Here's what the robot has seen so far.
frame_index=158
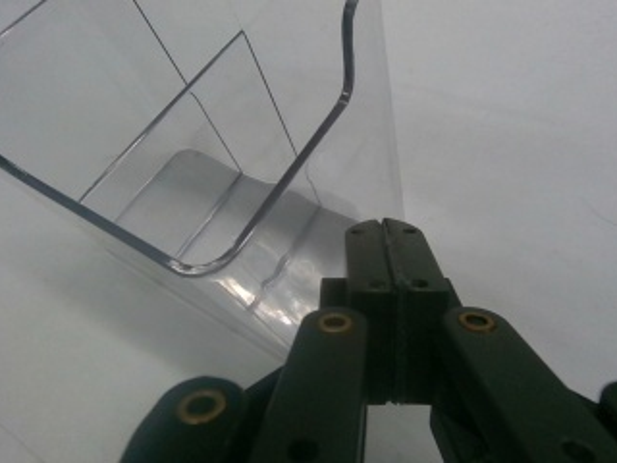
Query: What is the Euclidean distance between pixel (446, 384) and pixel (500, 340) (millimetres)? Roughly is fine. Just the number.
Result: 13
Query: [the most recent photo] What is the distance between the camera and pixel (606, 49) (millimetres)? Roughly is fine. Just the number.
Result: 181
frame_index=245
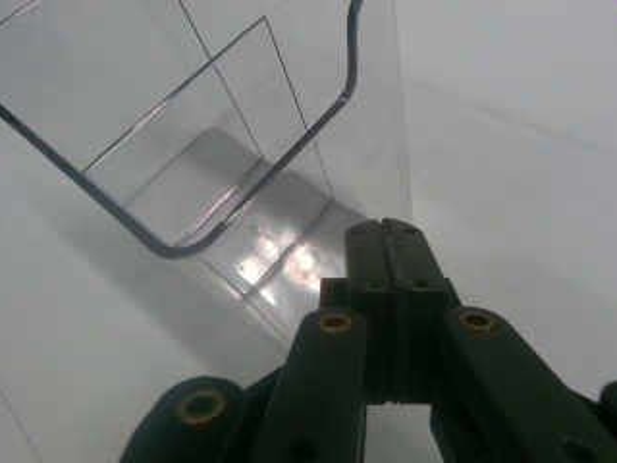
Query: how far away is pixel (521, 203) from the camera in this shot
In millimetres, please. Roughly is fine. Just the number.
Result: 148
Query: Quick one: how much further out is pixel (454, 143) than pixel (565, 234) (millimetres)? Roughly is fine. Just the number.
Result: 32
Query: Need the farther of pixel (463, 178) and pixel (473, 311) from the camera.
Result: pixel (463, 178)
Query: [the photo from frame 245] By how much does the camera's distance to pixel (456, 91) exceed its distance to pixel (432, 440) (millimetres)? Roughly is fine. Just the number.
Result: 68
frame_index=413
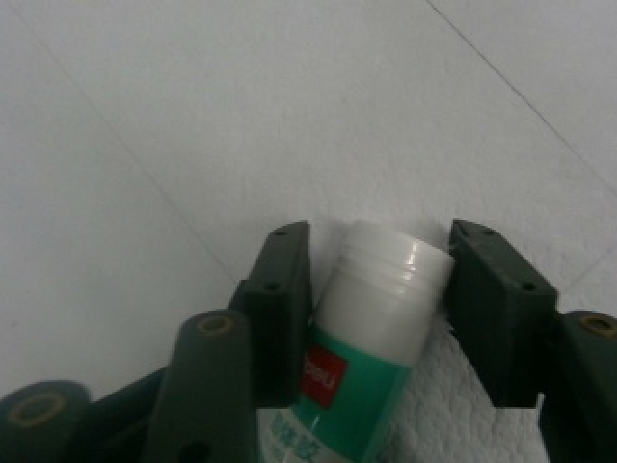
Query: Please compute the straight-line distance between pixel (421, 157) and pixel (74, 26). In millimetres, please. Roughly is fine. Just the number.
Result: 108
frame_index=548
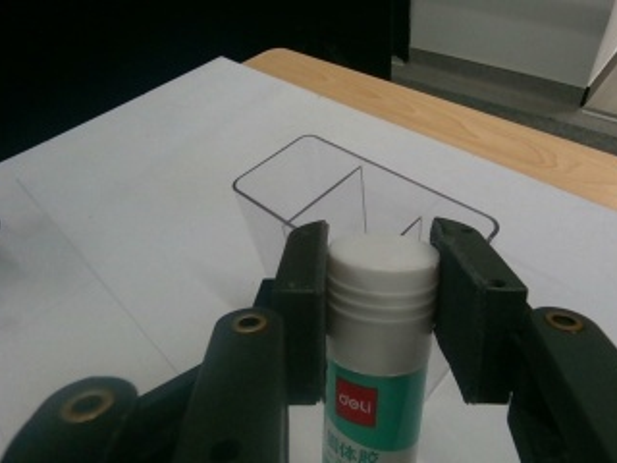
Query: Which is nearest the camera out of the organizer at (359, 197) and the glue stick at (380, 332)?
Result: glue stick
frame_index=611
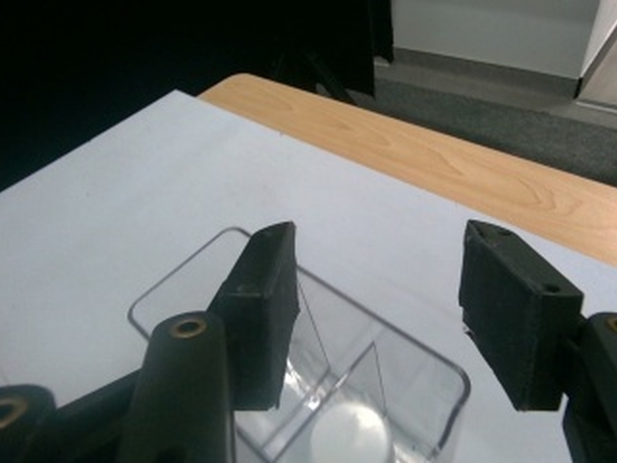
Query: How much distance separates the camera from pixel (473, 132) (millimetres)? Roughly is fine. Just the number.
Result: 1449
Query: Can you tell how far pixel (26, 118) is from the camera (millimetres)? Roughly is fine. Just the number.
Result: 835
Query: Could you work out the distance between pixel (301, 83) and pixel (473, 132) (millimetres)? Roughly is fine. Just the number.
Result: 626
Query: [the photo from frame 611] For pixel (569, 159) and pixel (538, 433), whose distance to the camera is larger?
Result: pixel (569, 159)
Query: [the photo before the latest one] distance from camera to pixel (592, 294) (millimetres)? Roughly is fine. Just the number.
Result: 259
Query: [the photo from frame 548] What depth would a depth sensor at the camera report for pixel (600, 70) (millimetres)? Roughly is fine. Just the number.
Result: 1512
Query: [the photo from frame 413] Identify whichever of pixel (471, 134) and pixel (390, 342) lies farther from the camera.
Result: pixel (471, 134)
